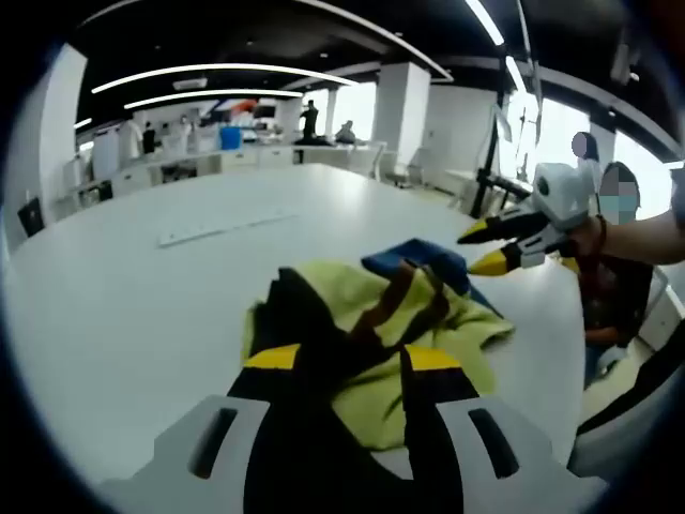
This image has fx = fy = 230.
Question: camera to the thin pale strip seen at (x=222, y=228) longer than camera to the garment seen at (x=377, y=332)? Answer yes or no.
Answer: yes

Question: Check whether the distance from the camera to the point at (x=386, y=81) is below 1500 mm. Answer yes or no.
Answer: no

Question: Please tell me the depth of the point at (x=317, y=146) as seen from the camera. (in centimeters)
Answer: approx. 247.9 cm

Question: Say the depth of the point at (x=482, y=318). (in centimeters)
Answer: approx. 22.4 cm

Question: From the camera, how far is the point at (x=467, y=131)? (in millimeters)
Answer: approx. 3883 mm

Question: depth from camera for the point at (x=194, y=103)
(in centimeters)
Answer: approx. 403.5 cm

